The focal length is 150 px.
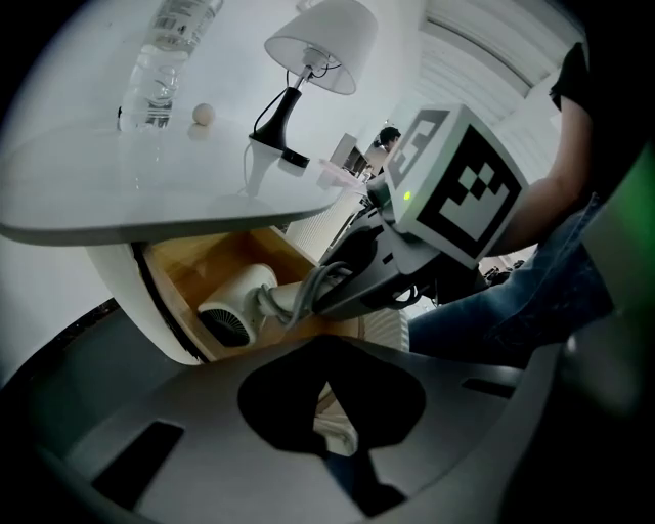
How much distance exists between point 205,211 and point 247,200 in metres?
0.030

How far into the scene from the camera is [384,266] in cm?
10.8

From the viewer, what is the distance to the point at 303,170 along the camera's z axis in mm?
231

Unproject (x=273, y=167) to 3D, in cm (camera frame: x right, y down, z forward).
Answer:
(-6.3, -11.3, 16.5)

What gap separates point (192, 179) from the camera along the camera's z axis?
70 millimetres

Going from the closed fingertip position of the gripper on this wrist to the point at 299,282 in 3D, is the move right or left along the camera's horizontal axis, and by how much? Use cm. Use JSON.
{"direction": "left", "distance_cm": 3.7}

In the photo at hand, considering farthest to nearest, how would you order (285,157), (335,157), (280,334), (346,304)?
(335,157) > (280,334) > (285,157) > (346,304)

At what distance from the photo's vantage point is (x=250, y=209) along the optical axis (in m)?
0.079

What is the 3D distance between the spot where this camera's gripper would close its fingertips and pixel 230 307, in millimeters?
102

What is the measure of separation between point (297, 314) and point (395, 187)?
13.3 centimetres

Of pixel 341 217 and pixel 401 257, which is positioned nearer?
pixel 401 257

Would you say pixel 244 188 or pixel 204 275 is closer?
pixel 244 188

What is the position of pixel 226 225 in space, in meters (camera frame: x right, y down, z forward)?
(-0.048, -0.017, 0.066)

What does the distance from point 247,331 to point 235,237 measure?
0.764 ft

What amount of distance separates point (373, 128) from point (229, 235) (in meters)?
2.066

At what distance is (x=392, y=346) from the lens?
0.535 feet

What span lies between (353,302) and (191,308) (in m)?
0.262

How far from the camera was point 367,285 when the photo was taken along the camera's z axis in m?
0.112

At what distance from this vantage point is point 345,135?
1.129m

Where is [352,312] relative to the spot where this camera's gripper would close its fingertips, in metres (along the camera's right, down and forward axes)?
(0.015, -0.007, 0.022)

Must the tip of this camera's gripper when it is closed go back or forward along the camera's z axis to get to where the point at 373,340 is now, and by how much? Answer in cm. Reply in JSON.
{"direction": "forward", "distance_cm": 9.3}

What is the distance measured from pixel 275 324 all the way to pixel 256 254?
0.557 feet

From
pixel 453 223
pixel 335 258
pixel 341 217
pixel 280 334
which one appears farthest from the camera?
pixel 341 217

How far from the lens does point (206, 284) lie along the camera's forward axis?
246 millimetres

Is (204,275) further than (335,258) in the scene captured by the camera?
Yes

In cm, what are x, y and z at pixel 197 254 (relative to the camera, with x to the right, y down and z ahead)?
(-23.1, -1.1, 23.0)

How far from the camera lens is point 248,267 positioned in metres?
0.202
